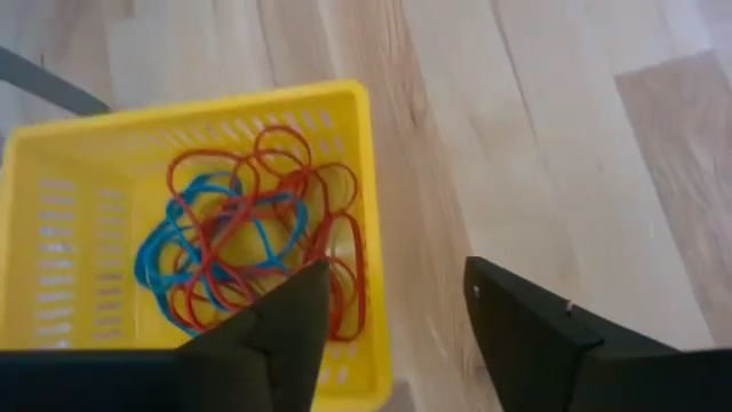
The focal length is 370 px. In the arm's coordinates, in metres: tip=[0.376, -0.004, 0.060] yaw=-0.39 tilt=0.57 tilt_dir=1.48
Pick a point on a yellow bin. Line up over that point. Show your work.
Yellow bin: pixel (85, 193)
Going straight down, the gripper lands at: (417, 276)
Gap right in the picture ≈ -0.155 m
Gap up in the picture ≈ 0.040 m
Picture right, in the arm's axes = (cos(yaw), sin(yaw)) = (cos(-0.39), sin(-0.39)) = (0.925, -0.380)
Picture up, in the arm's axes = (-sin(yaw), cos(yaw)) = (0.380, 0.925)
Move = gap right × picture right + gap up × picture up = -0.155 × (0.925, -0.380) + 0.040 × (0.380, 0.925) = (-0.128, 0.096) m
Target = tip + move = (0.376, -0.004) + (-0.128, 0.096) = (0.248, 0.092) m
Length of the move = √((-0.128)² + 0.096²) = 0.160 m
Lined up before moving (within 0.02 m)? 0.160 ≥ 0.02, so no
